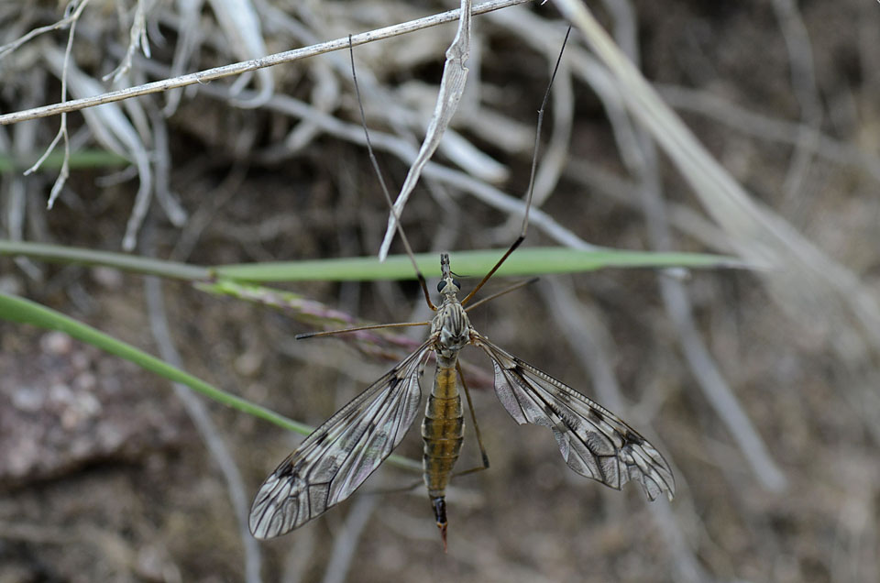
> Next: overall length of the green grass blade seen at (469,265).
4 centimetres
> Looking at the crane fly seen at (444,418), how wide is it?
3 centimetres
